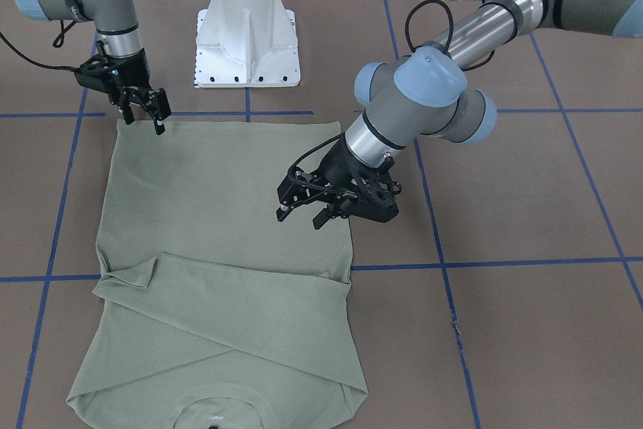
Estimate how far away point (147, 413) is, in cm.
71.7
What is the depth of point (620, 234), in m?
0.909
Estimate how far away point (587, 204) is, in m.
0.932
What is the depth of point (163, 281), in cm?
80.8
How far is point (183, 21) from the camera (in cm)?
112.1
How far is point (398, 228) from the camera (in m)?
0.885
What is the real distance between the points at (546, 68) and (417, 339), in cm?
85.2
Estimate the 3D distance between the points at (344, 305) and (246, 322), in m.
0.192
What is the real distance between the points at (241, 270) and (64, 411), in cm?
39.1
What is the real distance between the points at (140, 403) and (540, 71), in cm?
124.7
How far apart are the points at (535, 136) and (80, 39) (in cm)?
118.2
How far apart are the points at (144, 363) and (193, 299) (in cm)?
14.2
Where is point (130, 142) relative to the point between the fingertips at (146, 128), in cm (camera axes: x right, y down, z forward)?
-4.7, 2.6, 3.0
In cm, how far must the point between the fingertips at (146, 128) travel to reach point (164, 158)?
7.5
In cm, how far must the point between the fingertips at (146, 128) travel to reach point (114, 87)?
10.2
